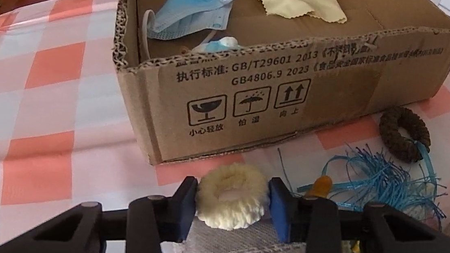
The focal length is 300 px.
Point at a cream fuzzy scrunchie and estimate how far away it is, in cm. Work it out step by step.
Position in the image: (230, 197)
Edge pixels: (232, 164), (232, 230)
Size in the image = 230 - 164 = 66 px
True size ≈ 3.1 cm
Depth = focal length × true size / size in the image = 300 × 3.1 / 66 = 14.1 cm
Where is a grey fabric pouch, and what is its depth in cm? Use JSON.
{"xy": [238, 240], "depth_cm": 13.3}
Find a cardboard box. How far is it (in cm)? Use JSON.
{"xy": [278, 99], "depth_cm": 16.7}
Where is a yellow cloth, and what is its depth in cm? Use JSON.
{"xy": [298, 0], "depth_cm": 27.8}
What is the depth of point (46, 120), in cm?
19.9
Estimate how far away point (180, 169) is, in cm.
18.2
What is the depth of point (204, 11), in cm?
25.0
